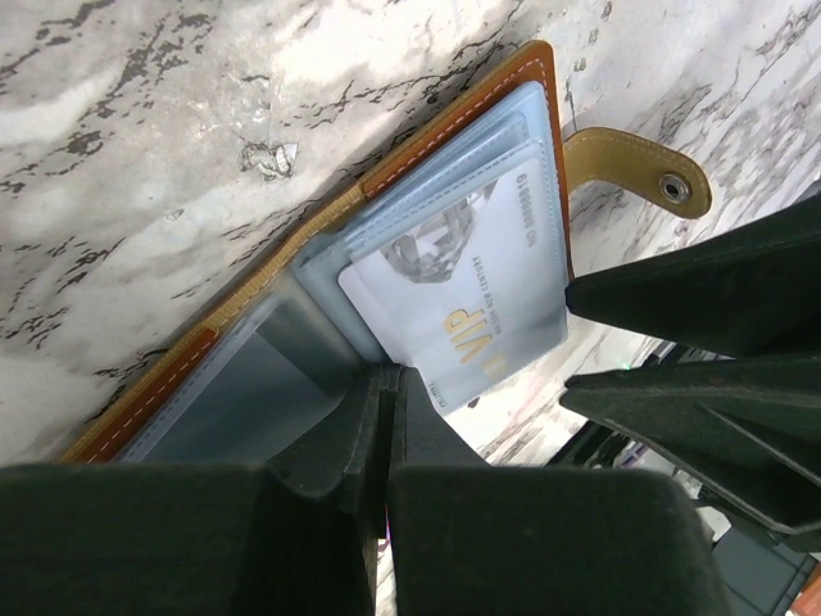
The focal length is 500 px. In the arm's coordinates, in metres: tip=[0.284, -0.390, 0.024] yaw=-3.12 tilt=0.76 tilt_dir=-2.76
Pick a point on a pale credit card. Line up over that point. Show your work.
Pale credit card: pixel (459, 298)
Where the gripper would land: (374, 363)
Offset right in the image ≈ 0.017 m
Offset up in the image ≈ 0.026 m
Image right, in the arm's axes = (cos(yaw), sin(yaw)) = (cos(-3.12), sin(-3.12)) = (-1.000, -0.022)
Image up, in the arm's axes = (-sin(yaw), cos(yaw)) = (0.022, -1.000)
Move = offset right × image right + offset up × image up = 0.017 × (-1.000, -0.022) + 0.026 × (0.022, -1.000) = (-0.016, -0.026) m
Target = tip + move = (0.284, -0.390) + (-0.016, -0.026) = (0.268, -0.416) m
Distance to move = √((-0.016)² + (-0.026)²) = 0.031 m
Lined up to begin with (within 0.02 m)? 0.031 ≥ 0.02, so no
